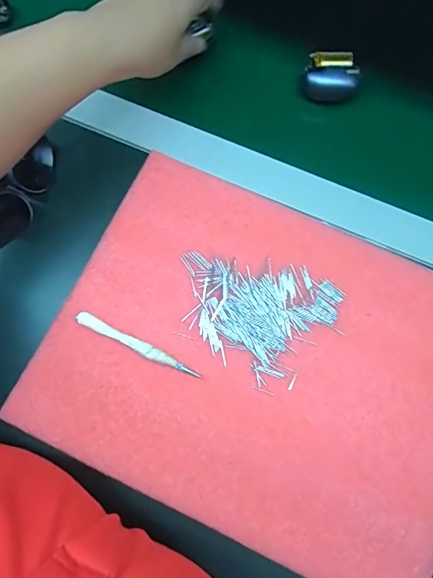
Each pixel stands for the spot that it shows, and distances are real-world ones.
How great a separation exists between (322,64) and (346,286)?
0.715 feet

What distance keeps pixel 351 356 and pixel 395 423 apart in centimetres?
6.2

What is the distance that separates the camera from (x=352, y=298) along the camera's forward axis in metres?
0.35

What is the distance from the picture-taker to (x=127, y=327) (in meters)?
0.34

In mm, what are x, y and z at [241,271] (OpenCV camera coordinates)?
(22, -15, 355)

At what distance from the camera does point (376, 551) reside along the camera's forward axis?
12.11 inches

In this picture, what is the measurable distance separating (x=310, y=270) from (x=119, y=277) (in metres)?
0.17

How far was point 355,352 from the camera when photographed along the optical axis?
341 millimetres

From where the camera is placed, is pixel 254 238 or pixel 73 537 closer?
pixel 73 537

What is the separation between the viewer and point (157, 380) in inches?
13.11

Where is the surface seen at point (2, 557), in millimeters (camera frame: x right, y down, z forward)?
(-97, 122, 187)

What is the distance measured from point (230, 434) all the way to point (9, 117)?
0.914 feet

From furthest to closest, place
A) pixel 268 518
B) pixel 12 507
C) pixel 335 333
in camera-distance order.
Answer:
pixel 335 333
pixel 268 518
pixel 12 507

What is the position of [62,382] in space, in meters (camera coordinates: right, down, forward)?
(-0.124, 0.075, 0.331)

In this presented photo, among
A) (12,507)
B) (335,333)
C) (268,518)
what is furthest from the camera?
(335,333)

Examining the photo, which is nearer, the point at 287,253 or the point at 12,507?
the point at 12,507

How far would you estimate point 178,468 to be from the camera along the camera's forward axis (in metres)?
0.32

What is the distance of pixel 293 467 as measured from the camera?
31.7 centimetres

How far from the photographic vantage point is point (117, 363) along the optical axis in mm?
334

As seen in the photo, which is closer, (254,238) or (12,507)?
(12,507)

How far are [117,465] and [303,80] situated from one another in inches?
15.29

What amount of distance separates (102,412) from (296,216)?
235mm

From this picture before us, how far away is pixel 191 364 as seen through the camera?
336 millimetres
